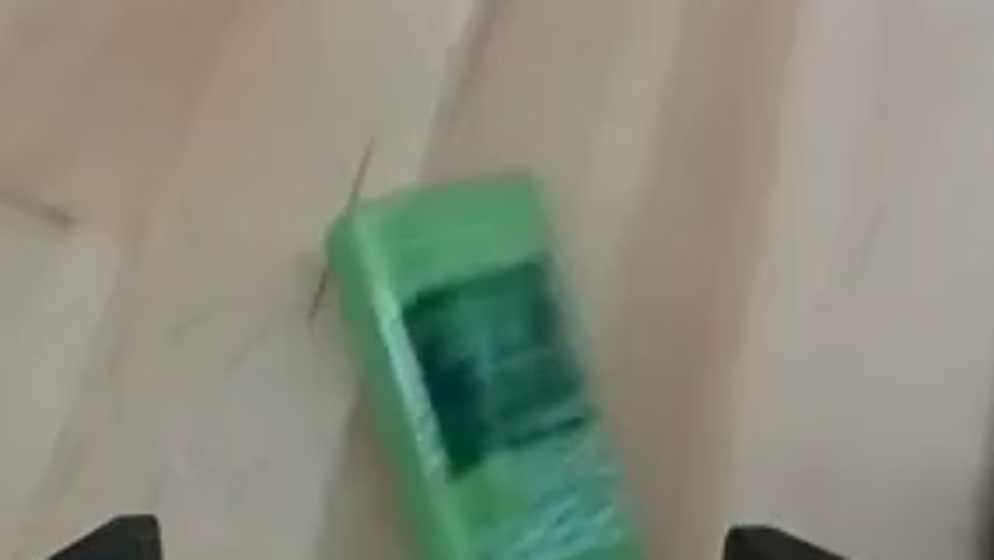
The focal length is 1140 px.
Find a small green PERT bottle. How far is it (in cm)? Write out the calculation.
Position in the image: (439, 253)
Edge pixels: (407, 506), (606, 450)
Apparent span = sqrt((606 - 407)^2 + (506 - 450)^2) = 207 px
Physical span: about 3.3 cm
Depth = focal length * physical span / apparent span = 1140 * 3.3 / 207 = 18.2 cm
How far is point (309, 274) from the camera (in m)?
0.203
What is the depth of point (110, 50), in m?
0.200
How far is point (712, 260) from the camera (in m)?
0.229
